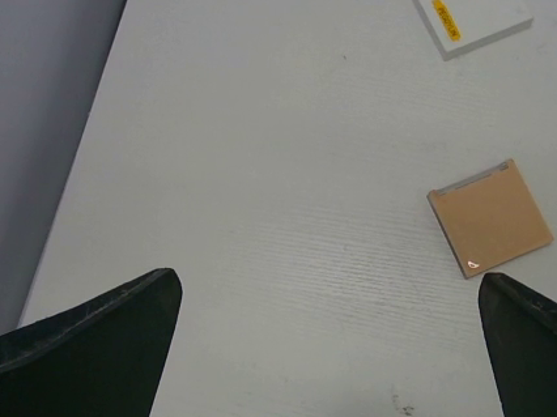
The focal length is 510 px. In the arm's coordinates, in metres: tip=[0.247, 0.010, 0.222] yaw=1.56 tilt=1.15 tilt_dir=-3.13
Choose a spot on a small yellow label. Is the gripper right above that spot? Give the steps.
Small yellow label: pixel (438, 4)
Going straight down, the gripper lands at: (353, 327)
Gap right in the picture ≈ 0.066 m
Gap up in the picture ≈ 0.247 m
Picture right, in the arm's axes = (cos(yaw), sin(yaw)) = (cos(1.56), sin(1.56)) = (0.011, 1.000)
Picture up, in the arm's axes = (-sin(yaw), cos(yaw)) = (-1.000, 0.011)
Move = gap right * picture right + gap up * picture up = 0.066 * (0.011, 1.000) + 0.247 * (-1.000, 0.011) = (-0.246, 0.069) m
Target = tip + move = (0.247, 0.010) + (-0.246, 0.069) = (0.001, 0.079) m
Length of the move = sqrt((-0.246)^2 + 0.069^2) = 0.255 m
Lined up (within 0.02 m)? 0.255 >= 0.02, so no
